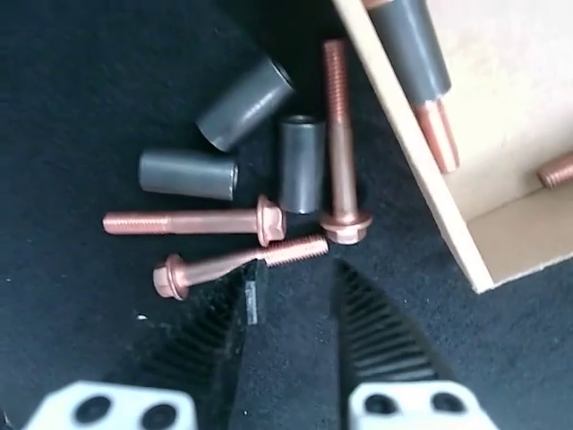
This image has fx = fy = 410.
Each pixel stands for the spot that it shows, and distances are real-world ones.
**How much distance lies between the spot at pixel (255, 247) and the spot at pixel (293, 325), point to point? No need to be exact.**
2 in.

**Answer this for the image: the spot at pixel (293, 325) closer to the camera than the spot at pixel (177, 55)?**
No.

**does the spot at pixel (255, 247) sit closer to the lens than the spot at pixel (356, 117) does**
No.

